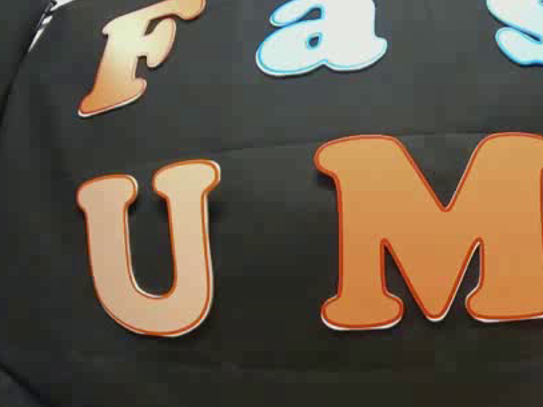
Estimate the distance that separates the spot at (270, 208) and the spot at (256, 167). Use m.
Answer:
0.083 meters.
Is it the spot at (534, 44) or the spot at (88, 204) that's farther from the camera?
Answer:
The spot at (88, 204).
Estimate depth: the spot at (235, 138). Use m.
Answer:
0.736 meters.
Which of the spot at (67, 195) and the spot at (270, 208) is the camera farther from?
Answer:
The spot at (67, 195).
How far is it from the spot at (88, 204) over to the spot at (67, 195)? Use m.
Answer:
0.070 meters.
